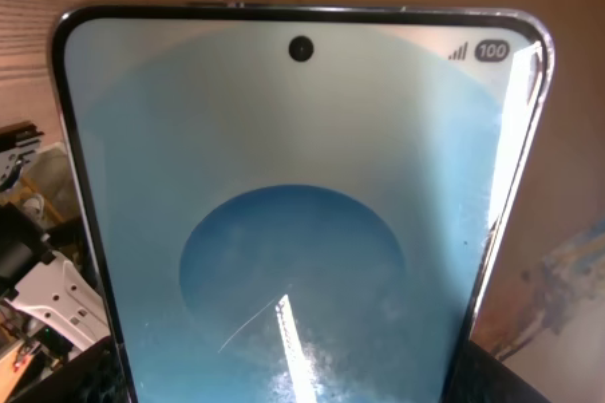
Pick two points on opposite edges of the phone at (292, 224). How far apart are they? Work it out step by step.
True size ≈ 6.9 cm
Edges: (87, 224), (503, 224)
Size in pixels = 503 − 87 = 416 px
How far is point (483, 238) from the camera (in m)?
0.072
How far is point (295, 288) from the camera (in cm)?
7.6
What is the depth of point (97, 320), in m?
0.442
